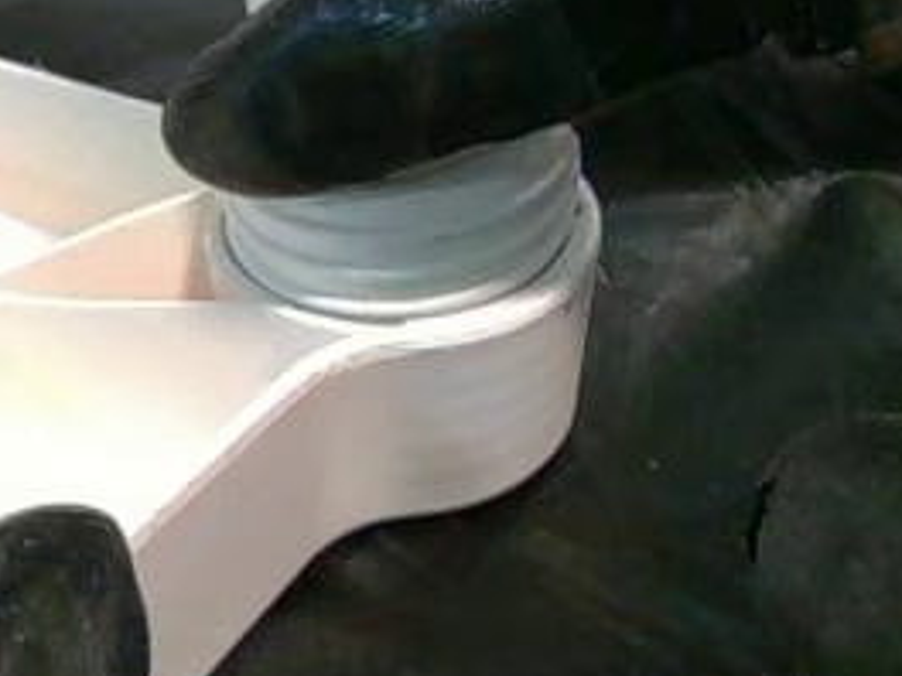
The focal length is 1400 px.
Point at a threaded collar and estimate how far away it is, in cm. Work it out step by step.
Location: (394, 237)
Opposite edges: (248, 276), (575, 205)
Size in the image = sqrt((575 - 248)^2 + (276 - 205)^2) = 335 px
True size ≈ 4.0 cm
Distance from the camera = focal length * true size / size in the image = 1400 * 4.0 / 335 = 16.7 cm
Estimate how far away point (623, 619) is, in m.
0.171
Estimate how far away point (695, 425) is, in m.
0.199
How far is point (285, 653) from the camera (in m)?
0.171
